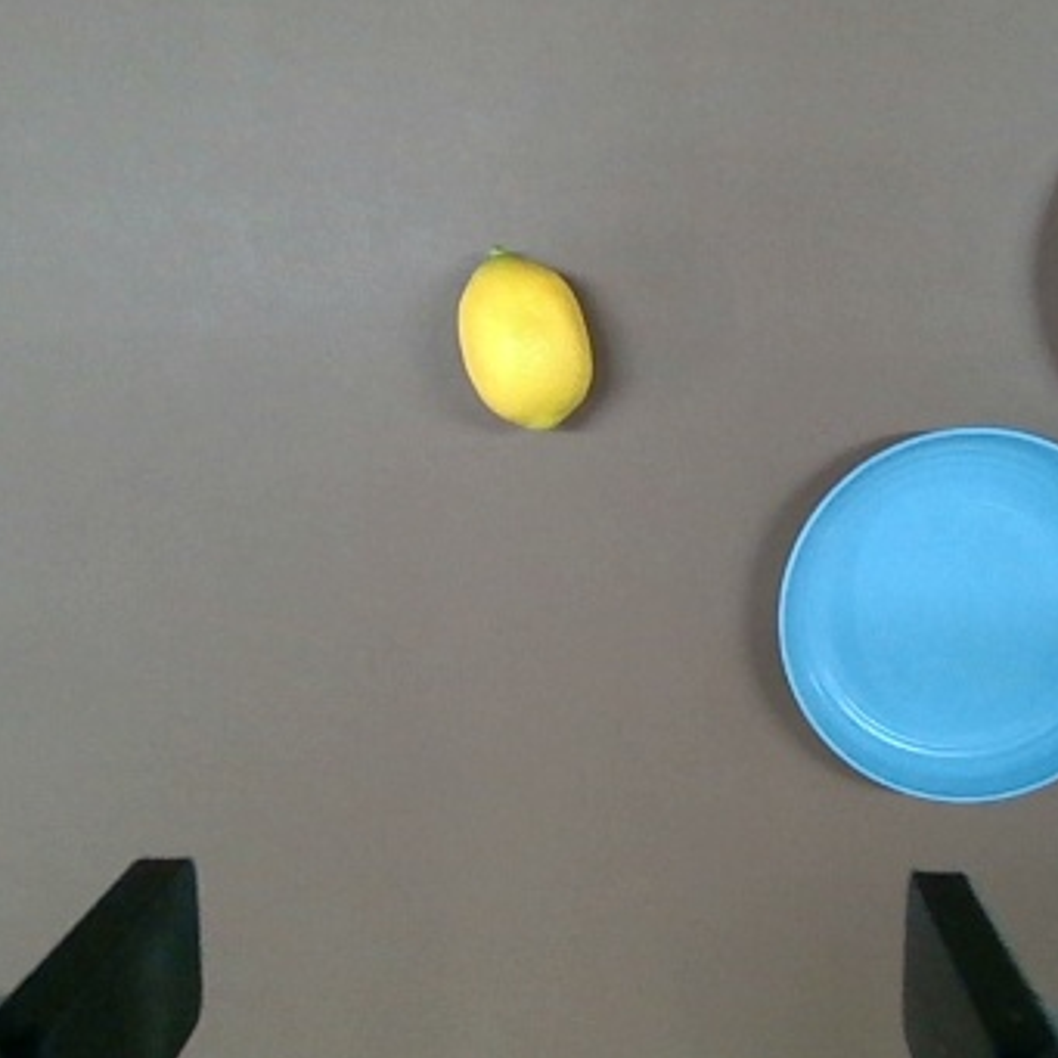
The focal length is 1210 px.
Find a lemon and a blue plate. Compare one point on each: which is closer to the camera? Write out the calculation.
Lemon: at (519, 324), depth: about 57.2 cm
Blue plate: at (975, 587), depth: about 63.6 cm
Compare the depths: 57.2 < 63.6
Closer: lemon
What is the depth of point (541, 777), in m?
0.66
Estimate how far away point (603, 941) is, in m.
0.67
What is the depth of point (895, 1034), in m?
0.68
